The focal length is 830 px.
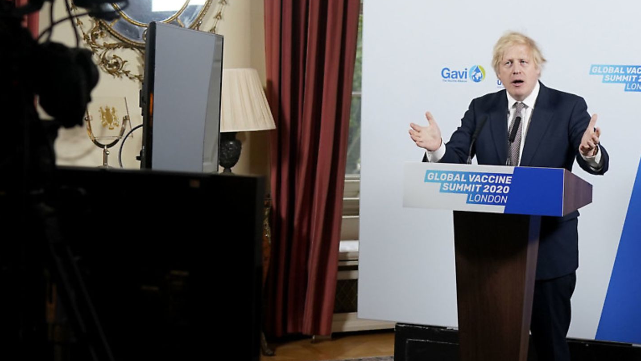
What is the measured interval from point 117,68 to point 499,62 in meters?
1.96

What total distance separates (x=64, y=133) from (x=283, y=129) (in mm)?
1105

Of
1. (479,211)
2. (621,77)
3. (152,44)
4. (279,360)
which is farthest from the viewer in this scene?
(279,360)

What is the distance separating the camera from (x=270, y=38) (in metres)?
4.31

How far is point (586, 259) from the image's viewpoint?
10.6ft

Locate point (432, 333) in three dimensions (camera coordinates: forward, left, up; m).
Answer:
(3.59, -0.49, -0.67)

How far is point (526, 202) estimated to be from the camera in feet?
7.06

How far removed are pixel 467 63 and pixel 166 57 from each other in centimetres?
173

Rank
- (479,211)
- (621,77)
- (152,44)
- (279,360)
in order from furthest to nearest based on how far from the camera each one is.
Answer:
(279,360) → (621,77) → (479,211) → (152,44)

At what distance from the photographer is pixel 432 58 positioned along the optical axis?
339 centimetres

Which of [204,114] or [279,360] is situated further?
[279,360]

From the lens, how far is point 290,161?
4.43 meters

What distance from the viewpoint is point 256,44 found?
4.43 m

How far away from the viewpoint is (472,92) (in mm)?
3316

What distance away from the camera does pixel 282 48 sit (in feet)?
14.2

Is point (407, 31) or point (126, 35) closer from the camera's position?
point (407, 31)

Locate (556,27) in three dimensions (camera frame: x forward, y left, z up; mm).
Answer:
(3221, -921, 597)

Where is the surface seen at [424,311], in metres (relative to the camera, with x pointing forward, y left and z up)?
(3.45, -0.44, -0.55)

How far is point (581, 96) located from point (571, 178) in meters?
1.02

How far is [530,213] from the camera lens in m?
2.14

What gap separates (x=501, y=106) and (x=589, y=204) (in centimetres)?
52

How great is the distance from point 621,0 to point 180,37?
1939 mm

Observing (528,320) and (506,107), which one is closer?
(528,320)
